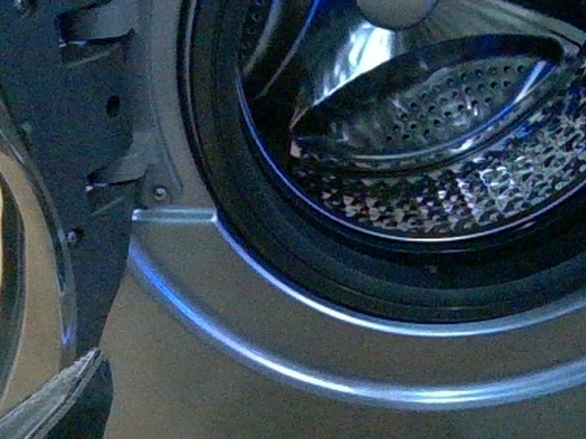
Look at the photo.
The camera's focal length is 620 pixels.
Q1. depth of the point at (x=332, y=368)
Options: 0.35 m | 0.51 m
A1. 0.51 m

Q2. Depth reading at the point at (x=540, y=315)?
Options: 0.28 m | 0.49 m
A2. 0.49 m

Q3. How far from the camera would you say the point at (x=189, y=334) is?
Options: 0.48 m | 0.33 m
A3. 0.48 m

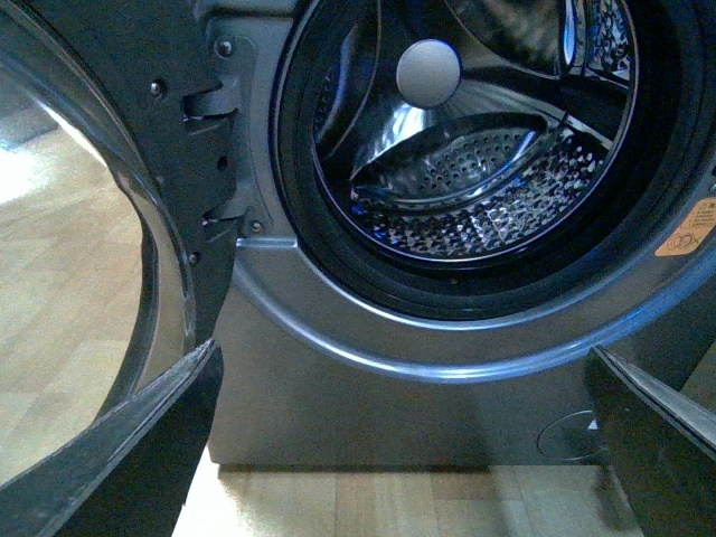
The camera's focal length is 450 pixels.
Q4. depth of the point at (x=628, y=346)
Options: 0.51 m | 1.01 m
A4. 0.51 m

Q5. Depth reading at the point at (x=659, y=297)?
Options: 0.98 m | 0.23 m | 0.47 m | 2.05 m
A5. 0.47 m

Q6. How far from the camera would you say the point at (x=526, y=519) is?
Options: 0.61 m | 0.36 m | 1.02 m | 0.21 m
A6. 0.61 m

